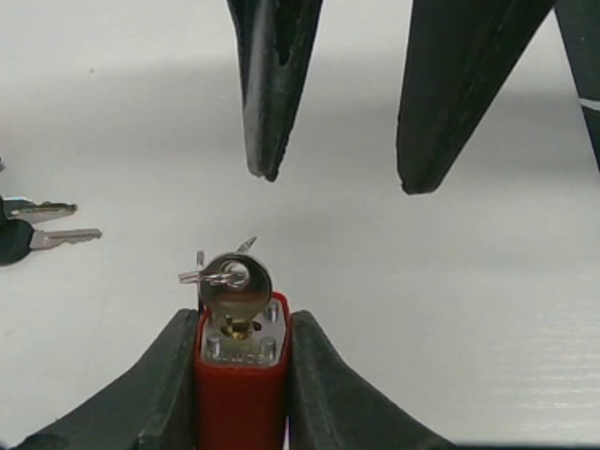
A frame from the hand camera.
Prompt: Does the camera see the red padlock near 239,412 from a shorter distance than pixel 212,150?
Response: yes

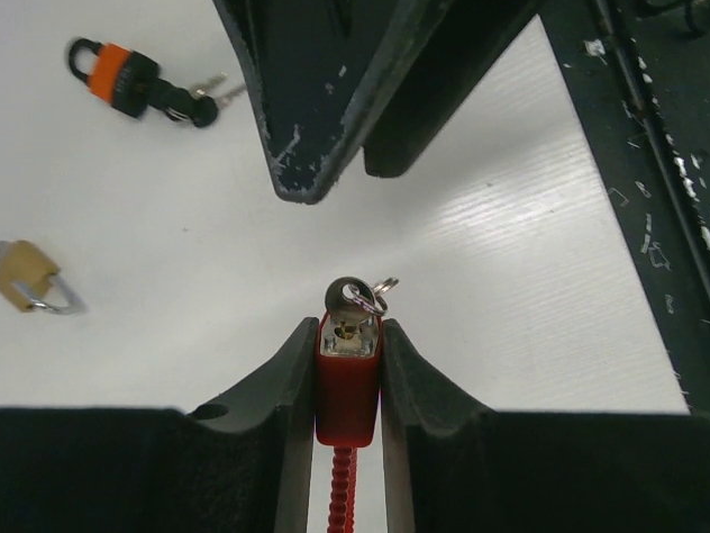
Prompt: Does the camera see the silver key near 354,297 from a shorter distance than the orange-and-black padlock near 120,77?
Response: yes

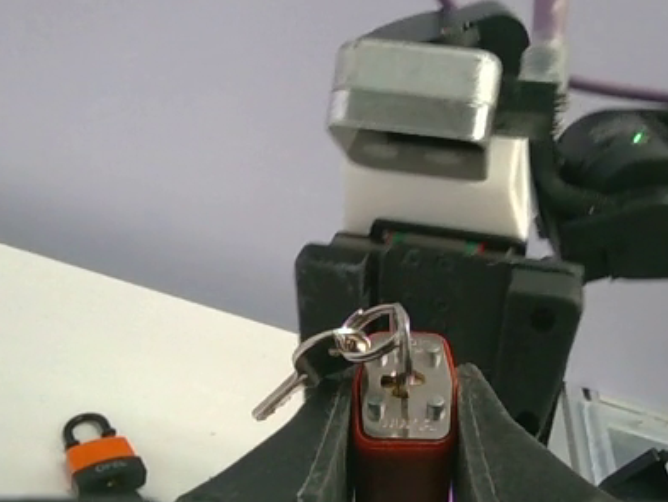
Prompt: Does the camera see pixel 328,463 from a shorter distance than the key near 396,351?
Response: yes

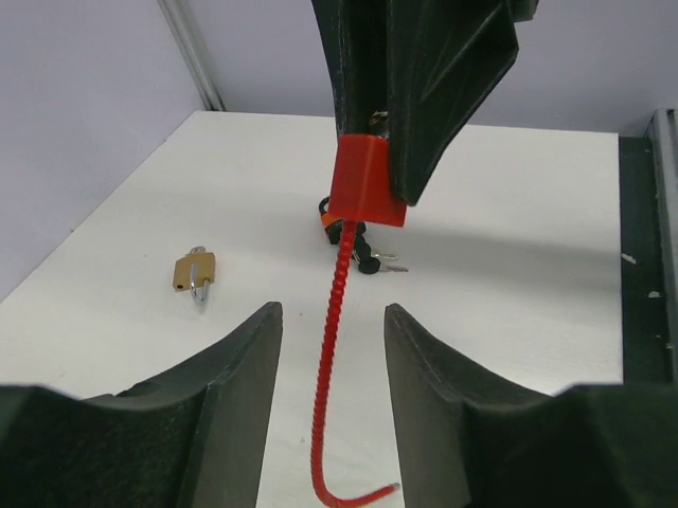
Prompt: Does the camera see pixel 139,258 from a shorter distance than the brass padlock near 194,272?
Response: no

